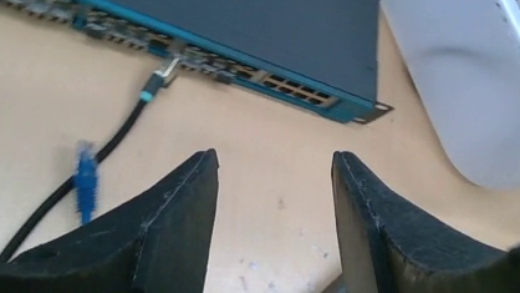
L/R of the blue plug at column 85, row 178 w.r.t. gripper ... Left
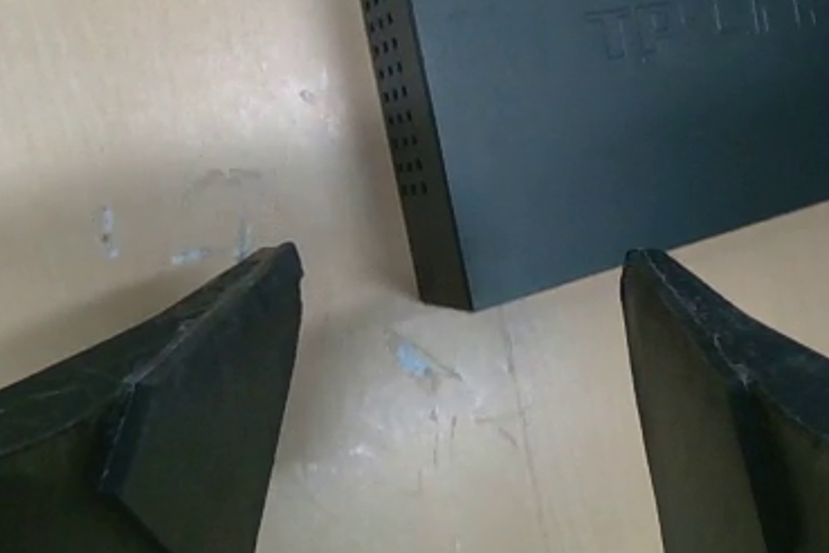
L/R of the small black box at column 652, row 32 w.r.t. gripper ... Right
